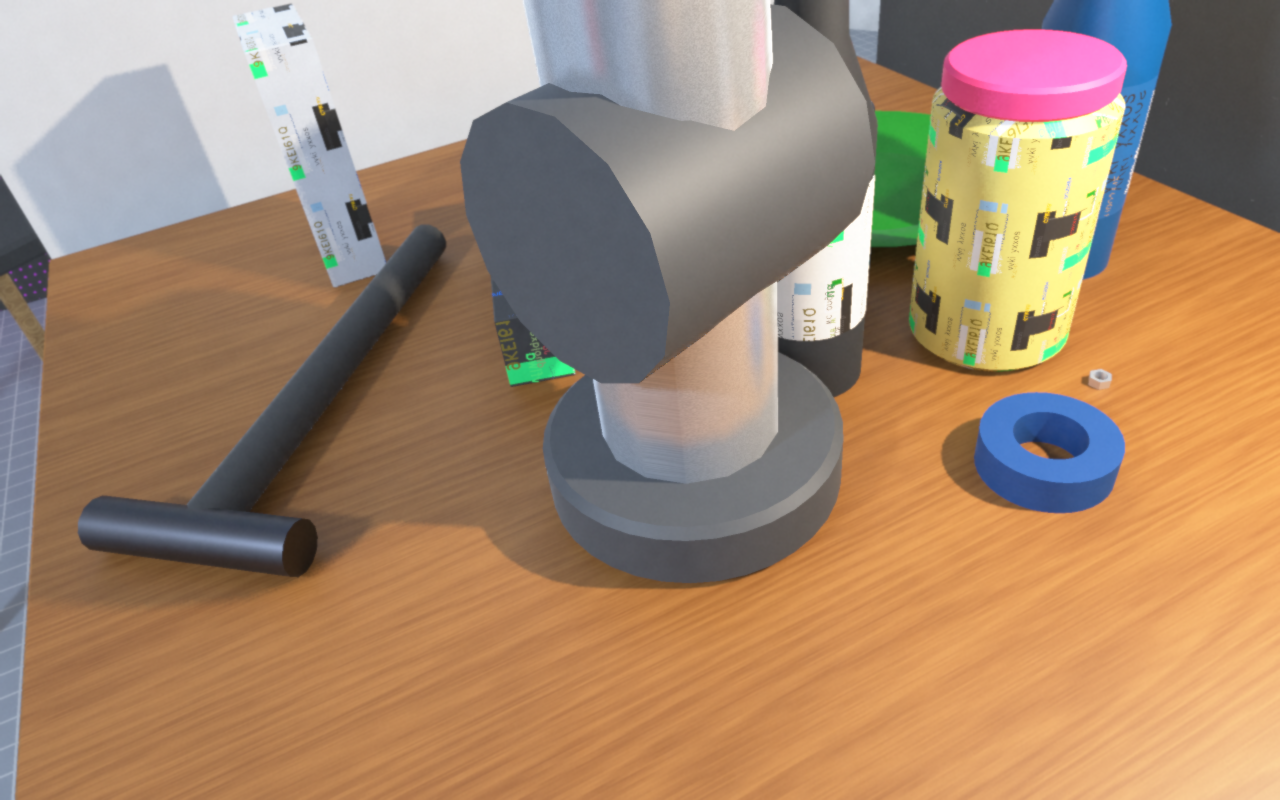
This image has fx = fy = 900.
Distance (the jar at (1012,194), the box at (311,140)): 0.403 m
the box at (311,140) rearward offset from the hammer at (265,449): 0.099 m
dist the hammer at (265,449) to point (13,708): 0.965 m
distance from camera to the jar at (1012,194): 0.402 m
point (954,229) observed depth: 0.429 m
